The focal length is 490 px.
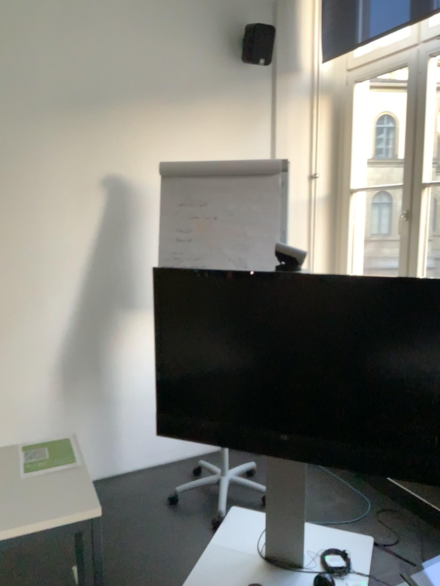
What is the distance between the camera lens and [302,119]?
3430 mm

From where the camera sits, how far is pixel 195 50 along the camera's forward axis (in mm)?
3037

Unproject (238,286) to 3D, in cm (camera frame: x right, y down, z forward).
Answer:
(9, 0, 218)

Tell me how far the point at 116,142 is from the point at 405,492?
8.44 ft

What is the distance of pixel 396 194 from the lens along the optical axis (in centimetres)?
386

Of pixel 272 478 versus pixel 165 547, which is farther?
pixel 165 547

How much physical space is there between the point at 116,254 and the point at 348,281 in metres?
1.51

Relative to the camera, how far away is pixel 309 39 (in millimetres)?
3352

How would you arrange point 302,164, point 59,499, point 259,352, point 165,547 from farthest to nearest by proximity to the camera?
point 302,164
point 165,547
point 259,352
point 59,499

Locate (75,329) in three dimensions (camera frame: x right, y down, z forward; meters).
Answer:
(-0.85, 0.26, 2.92)

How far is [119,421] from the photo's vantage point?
3.12 m

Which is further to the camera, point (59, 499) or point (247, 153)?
point (247, 153)

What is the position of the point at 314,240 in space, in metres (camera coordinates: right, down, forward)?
(0.70, -0.34, 3.62)

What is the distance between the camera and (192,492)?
2.83 metres

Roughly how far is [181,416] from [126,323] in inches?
35.1

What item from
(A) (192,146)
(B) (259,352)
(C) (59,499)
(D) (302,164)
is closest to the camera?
(C) (59,499)

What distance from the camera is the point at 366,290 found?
1.98 meters

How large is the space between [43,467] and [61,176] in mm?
1638

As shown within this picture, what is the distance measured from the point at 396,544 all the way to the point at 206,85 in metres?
2.82

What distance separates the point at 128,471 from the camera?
3.16 metres

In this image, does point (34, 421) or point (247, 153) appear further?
point (247, 153)

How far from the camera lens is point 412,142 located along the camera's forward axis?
294 centimetres

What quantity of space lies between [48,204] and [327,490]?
231 cm
